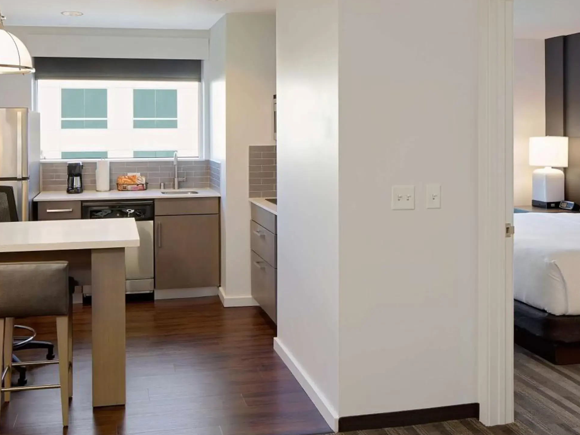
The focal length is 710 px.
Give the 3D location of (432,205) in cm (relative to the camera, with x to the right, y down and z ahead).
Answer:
(66, -6, 337)

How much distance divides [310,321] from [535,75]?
4.88 m

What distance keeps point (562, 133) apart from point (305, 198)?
449 centimetres

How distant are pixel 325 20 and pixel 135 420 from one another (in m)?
2.14

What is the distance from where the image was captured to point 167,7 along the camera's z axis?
17.3 ft

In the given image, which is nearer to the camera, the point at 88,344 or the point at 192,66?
the point at 88,344

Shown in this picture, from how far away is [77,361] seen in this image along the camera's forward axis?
4.26 metres

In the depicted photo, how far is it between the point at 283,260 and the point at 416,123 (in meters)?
1.40

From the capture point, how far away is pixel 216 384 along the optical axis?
12.8ft

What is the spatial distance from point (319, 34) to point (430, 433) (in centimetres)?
199

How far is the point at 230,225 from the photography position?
5.78m

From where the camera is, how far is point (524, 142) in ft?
24.9

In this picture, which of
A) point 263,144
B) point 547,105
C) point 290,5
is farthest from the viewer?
point 547,105

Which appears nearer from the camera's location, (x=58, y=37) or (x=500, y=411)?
(x=500, y=411)

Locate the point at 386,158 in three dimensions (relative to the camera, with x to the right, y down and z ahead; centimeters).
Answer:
(44, -27, 331)

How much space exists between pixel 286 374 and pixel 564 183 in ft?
14.5

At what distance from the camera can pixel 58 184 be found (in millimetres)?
6347

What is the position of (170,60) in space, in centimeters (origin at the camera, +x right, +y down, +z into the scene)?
(-110, -145, 651)

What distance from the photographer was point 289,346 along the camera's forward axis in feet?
14.1

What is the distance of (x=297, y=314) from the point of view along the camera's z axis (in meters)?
4.06

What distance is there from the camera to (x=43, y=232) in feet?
12.1

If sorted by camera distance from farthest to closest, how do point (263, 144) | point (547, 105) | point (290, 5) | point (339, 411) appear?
point (547, 105) > point (263, 144) > point (290, 5) > point (339, 411)
